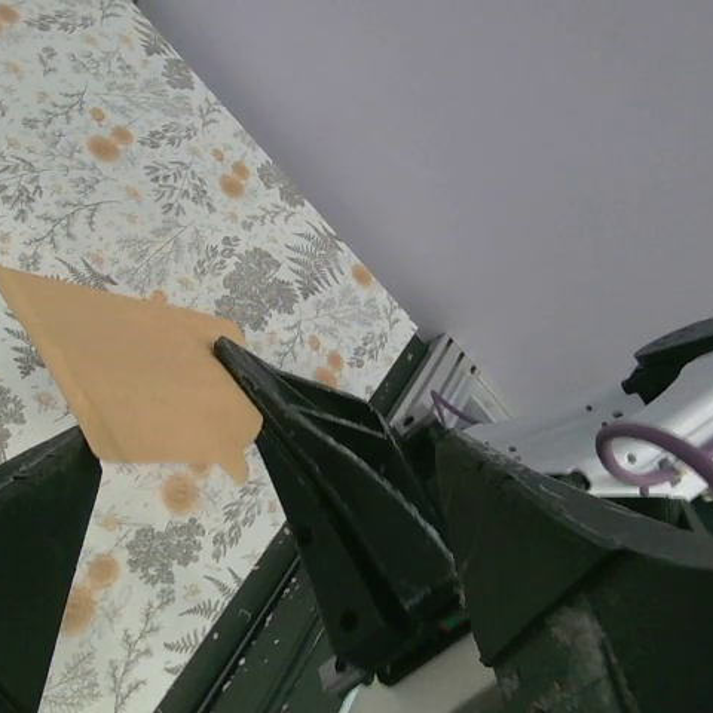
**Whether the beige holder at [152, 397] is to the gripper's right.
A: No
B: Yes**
A

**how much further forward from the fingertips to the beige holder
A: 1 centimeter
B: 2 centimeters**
B

